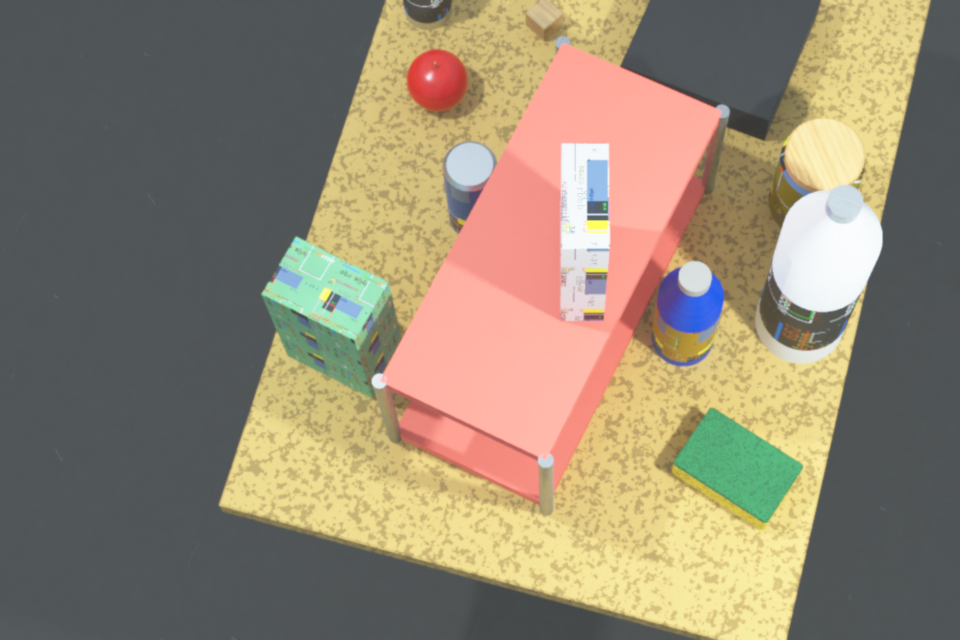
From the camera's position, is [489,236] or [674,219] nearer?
[489,236]

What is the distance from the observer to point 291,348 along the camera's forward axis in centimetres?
184.3

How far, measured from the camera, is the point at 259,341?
8.563 ft

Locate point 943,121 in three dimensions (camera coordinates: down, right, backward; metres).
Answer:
(-0.286, 0.667, -2.683)

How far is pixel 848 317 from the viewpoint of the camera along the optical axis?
177.4cm

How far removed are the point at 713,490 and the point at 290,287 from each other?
17.65 inches

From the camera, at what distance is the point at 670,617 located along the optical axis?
178.0 centimetres

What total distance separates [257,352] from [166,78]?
454mm

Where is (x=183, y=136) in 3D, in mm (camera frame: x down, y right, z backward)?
(-268, -432, -2719)

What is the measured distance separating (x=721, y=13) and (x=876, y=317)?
785mm

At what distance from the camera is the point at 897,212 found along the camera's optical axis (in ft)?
8.660

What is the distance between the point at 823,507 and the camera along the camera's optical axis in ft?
8.212

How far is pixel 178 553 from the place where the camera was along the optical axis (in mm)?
2514

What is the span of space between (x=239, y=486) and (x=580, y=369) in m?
0.385

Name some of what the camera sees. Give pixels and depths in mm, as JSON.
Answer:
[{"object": "jar", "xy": [815, 163], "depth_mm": 1792}, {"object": "block", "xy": [544, 19], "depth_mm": 1965}]

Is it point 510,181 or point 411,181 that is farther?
point 411,181

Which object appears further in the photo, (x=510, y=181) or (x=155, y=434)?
(x=155, y=434)

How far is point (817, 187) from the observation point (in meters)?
1.784
